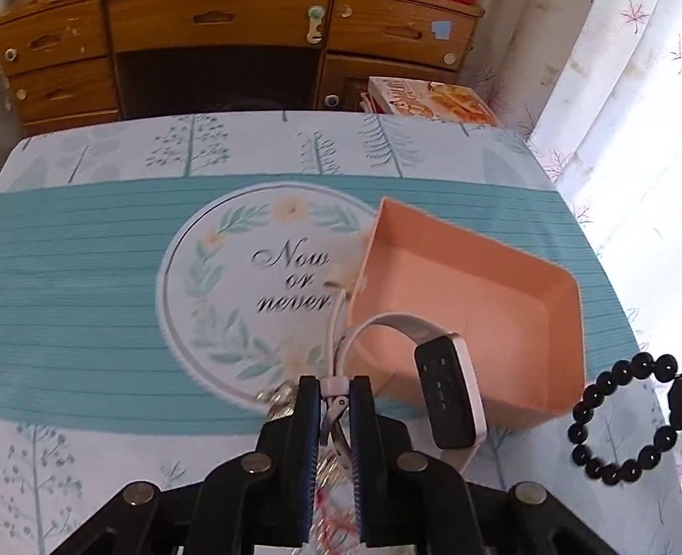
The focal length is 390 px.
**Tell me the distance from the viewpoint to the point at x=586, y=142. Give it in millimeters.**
I'd say 495 millimeters.

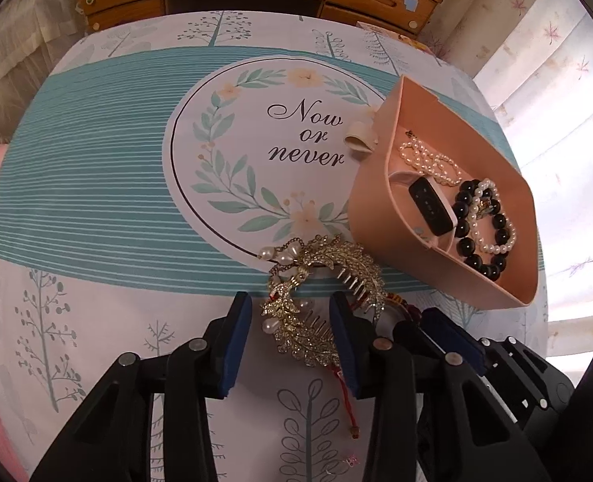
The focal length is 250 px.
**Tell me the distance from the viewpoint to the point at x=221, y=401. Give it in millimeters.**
I'd say 112 millimeters.

